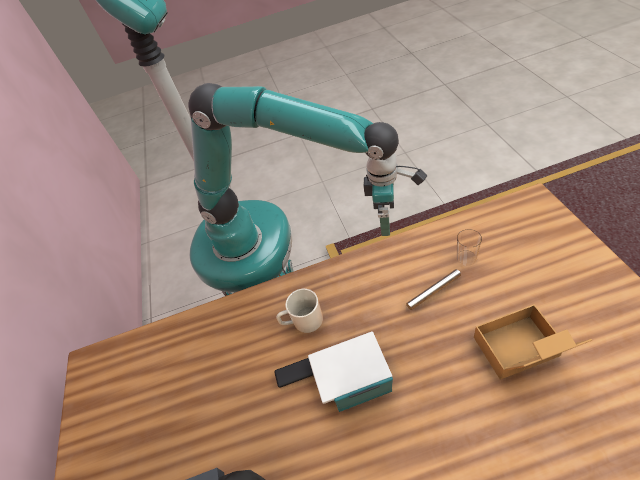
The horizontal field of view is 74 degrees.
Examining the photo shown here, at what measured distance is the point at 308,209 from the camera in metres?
2.67

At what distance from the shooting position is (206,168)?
3.588 ft

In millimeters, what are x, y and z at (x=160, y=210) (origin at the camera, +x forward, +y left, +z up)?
(2917, 1103, 204)

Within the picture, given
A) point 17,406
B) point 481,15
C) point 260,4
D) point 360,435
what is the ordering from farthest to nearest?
point 260,4 → point 481,15 → point 17,406 → point 360,435

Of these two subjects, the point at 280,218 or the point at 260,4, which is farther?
the point at 260,4

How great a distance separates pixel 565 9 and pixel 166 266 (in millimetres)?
3921

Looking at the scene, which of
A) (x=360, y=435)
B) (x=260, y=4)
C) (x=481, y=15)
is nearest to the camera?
(x=360, y=435)

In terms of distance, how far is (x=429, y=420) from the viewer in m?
0.98

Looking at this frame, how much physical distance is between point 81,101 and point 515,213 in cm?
255.4

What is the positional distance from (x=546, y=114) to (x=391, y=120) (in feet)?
3.39

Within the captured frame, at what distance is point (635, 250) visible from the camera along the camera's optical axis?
206.0cm

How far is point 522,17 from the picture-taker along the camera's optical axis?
3.72 meters

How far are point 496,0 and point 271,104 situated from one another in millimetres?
4106

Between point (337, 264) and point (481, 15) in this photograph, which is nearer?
point (337, 264)

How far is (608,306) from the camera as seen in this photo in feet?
3.55

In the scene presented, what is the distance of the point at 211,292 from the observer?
2.38 m

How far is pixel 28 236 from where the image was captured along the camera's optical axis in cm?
159.4

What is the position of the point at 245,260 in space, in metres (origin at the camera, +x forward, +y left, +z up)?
(1.376, 0.243, -0.067)

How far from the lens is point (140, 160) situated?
3.35m

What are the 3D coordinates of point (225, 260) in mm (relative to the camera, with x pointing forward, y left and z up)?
(1387, 311, -67)

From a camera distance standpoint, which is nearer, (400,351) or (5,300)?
(400,351)

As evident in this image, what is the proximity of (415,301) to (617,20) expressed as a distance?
367.3 cm

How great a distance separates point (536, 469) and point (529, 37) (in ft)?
11.86
